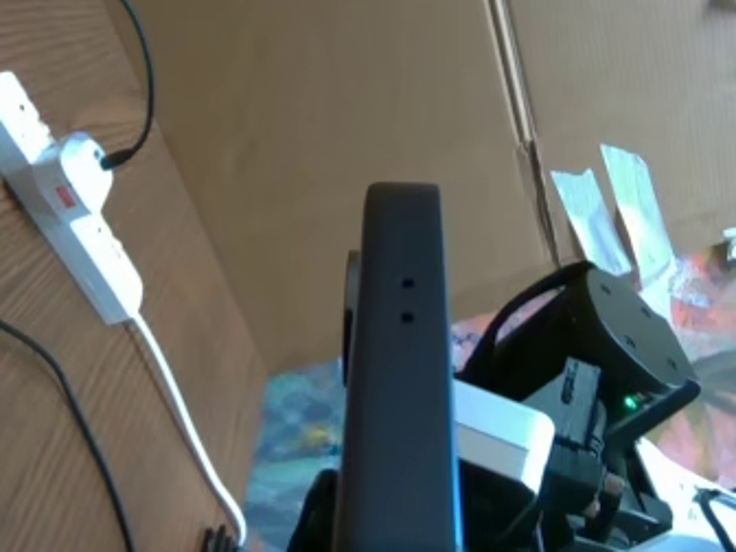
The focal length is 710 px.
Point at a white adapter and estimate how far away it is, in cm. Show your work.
Location: (55, 176)
Edge pixels: (32, 215), (102, 166)
Apparent size = √((102 − 32)² + (215 − 166)²) = 85 px
Physical size ≈ 6.3 cm
Distance = focal length × physical size / apparent size = 710 × 6.3 / 85 = 52.6 cm
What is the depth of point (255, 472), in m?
1.163
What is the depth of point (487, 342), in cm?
31.7
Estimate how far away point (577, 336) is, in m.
0.270
